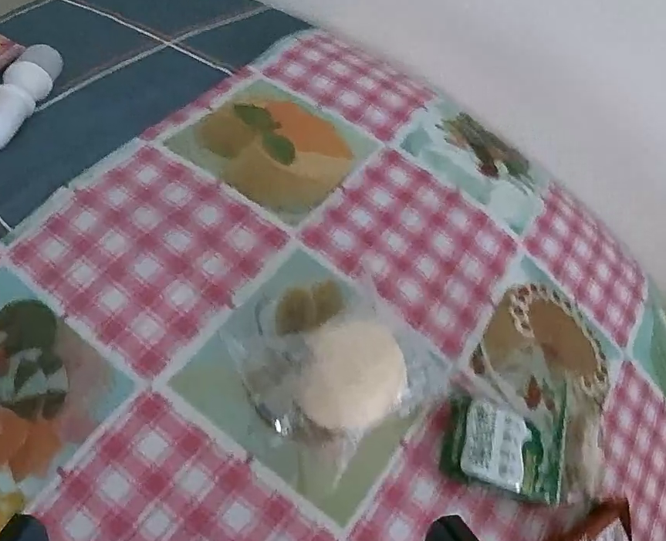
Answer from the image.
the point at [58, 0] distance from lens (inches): 16
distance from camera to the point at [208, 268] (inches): 10
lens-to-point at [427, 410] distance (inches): 10
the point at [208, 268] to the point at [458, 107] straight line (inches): 12
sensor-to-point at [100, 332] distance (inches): 9
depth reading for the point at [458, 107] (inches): 17
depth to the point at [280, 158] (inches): 13
